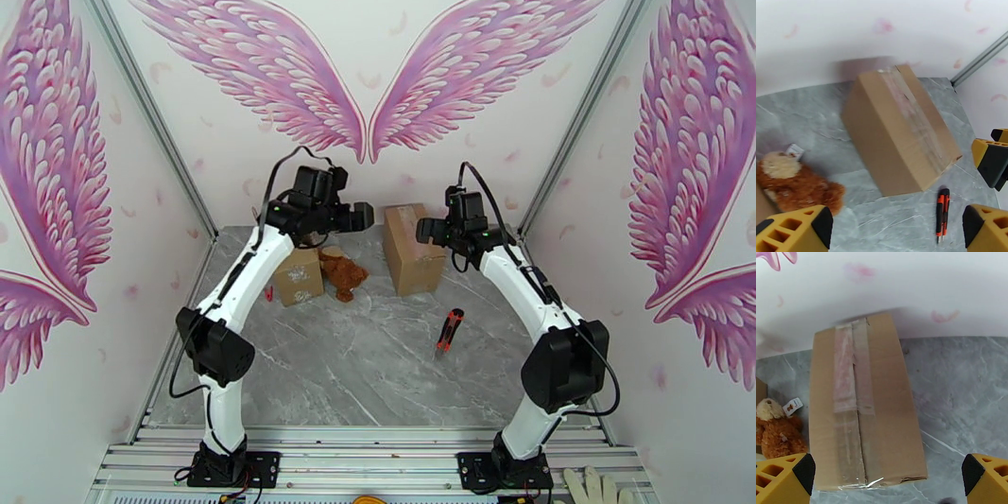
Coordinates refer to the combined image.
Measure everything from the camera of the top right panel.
- Question for the scene: gripper goes 0.11 m ahead in its facing direction — is the taped box near (899, 133) still beyond it? Write 1 for yes and 0 for no.
- 1
